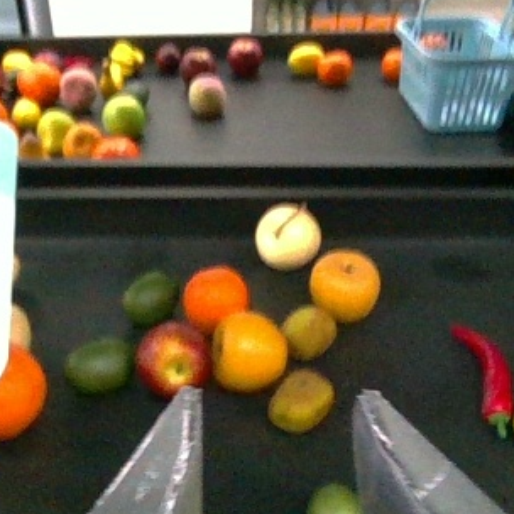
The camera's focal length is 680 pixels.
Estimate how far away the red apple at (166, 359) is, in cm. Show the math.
Physical span ≈ 8.0 cm
Edge pixels: (137, 369), (208, 346)
Span in the image = √((208 − 137)² + (369 − 346)²) = 75 px
Distance = focal length × physical span / span in the image = 680 × 8.0 / 75 = 72.5 cm
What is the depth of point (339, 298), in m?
0.818
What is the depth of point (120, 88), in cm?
151.0
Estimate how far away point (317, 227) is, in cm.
93.5
